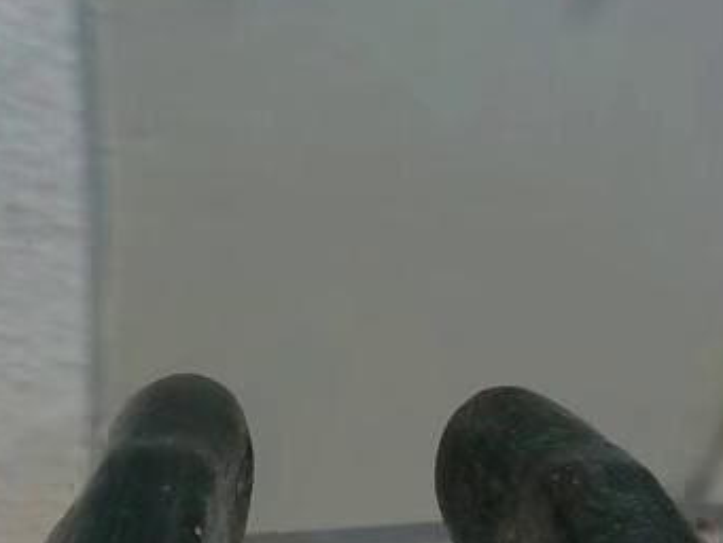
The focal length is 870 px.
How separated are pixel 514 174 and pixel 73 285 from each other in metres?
0.080

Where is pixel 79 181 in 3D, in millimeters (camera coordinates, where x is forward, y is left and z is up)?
(141, 46, 15)

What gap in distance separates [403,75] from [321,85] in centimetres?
1.4

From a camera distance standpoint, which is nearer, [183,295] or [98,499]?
[98,499]

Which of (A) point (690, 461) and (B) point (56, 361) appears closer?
(B) point (56, 361)

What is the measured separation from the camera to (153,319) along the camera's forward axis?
152 mm

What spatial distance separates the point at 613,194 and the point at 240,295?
71 mm

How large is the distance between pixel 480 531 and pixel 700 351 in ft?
0.365

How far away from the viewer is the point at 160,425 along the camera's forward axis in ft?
0.265

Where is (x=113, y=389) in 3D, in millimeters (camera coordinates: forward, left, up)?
(154, 45, -21)

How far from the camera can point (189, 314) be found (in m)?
0.153

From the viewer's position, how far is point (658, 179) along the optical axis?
0.168 meters

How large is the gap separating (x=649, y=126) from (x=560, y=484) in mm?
105

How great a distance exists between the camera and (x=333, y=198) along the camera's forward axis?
0.153 metres

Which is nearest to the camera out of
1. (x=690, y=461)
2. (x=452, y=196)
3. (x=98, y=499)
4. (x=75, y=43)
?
(x=98, y=499)

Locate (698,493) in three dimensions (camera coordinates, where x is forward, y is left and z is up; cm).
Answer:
(19.9, -7.6, -5.0)

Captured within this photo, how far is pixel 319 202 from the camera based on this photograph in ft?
0.499

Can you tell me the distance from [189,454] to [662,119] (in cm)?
12.1

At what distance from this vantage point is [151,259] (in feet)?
0.486

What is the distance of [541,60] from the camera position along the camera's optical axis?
15.5cm

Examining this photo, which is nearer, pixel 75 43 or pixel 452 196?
pixel 75 43

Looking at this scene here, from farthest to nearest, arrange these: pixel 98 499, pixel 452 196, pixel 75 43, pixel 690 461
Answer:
pixel 690 461
pixel 452 196
pixel 75 43
pixel 98 499

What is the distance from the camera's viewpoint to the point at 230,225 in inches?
5.88
